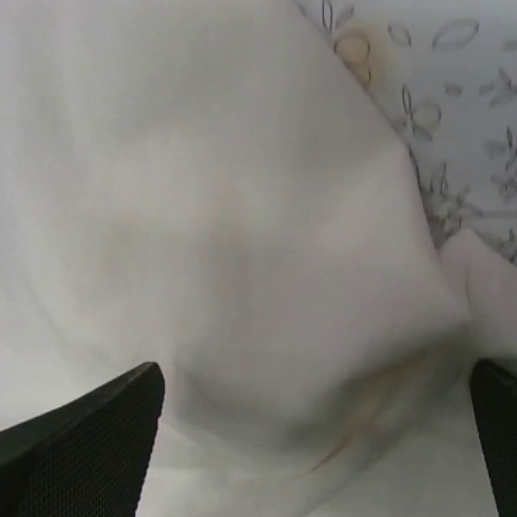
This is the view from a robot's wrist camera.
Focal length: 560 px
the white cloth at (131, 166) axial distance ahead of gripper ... 5 cm
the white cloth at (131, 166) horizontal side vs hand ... Left
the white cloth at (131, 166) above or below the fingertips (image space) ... Above
